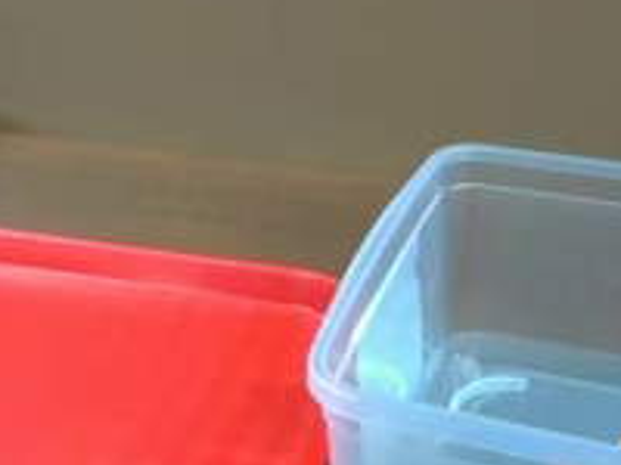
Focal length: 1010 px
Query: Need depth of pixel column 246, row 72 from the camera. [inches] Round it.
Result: 25in
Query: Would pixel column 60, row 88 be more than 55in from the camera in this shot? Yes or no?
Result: no
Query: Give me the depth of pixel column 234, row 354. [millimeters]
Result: 452mm
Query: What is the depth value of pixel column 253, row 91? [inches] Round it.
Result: 25in
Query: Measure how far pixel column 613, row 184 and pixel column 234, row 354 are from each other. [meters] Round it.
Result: 0.18m
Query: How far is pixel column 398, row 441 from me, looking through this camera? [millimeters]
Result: 266mm
